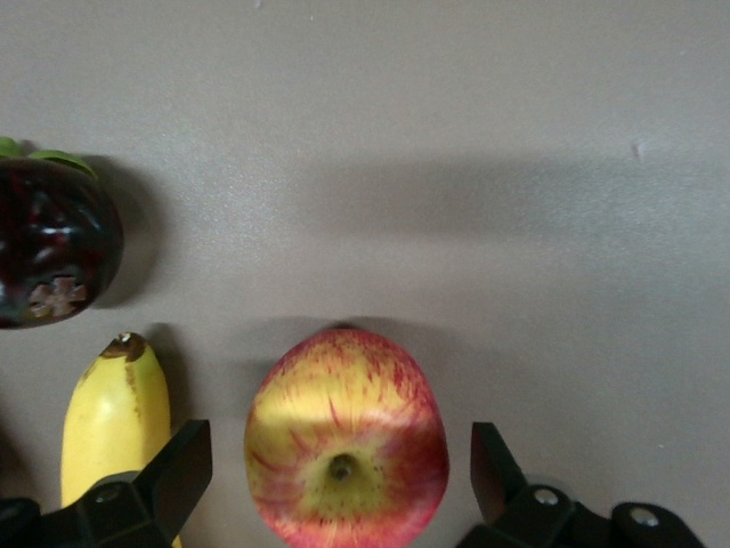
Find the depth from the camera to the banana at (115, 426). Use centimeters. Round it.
~16 centimeters
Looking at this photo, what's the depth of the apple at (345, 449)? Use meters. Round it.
~0.13 meters
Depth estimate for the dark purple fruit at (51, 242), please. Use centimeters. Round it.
~14 centimeters
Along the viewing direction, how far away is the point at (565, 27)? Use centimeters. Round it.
~17 centimeters
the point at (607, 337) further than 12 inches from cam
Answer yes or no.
no
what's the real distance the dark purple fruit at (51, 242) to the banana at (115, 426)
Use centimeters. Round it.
~7 centimeters
